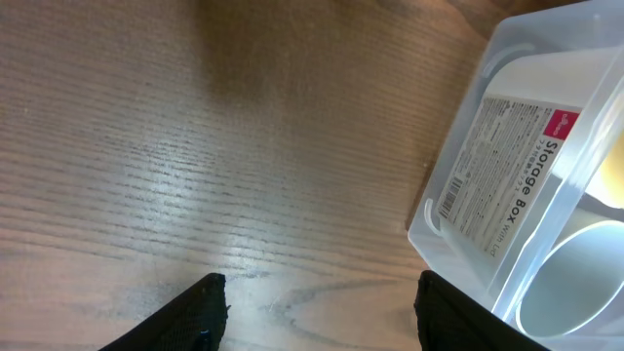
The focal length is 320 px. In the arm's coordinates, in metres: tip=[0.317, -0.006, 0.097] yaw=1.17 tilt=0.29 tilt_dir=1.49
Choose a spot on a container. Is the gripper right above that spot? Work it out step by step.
Container: at (508, 185)
Where the gripper would land: (268, 170)
Offset right in the picture ≈ 0.113 m
Offset up in the picture ≈ 0.005 m, after correcting for the viewing angle (in raw pixels, the point is below the landing spot)
Picture right, in the arm's axes = (cos(yaw), sin(yaw)) = (cos(1.17), sin(1.17)) = (0.390, 0.921)
Picture up, in the arm's axes = (-sin(yaw), cos(yaw)) = (-0.921, 0.390)
Move = offset right × picture right + offset up × picture up = 0.113 × (0.390, 0.921) + 0.005 × (-0.921, 0.390) = (0.039, 0.106) m
Target = tip + move = (0.317, -0.006) + (0.039, 0.106) = (0.356, 0.100) m
Length of the move = √(0.039² + 0.106²) = 0.113 m
Lined up (within 0.02 m)? 0.113 ≥ 0.02, so no
